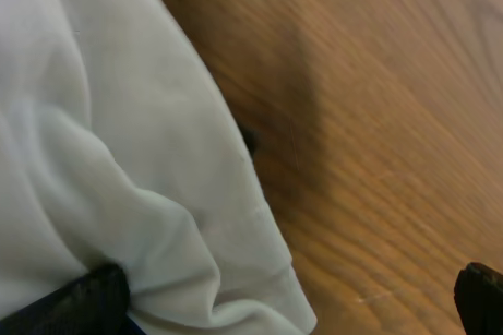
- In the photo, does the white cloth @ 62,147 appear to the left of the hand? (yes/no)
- Yes
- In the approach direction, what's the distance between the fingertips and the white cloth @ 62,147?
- 2.0 cm
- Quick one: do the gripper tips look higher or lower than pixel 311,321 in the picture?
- Higher
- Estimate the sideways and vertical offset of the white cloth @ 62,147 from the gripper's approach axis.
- Left by 6.4 cm, then up by 3.1 cm
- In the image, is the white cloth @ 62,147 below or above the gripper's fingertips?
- Above
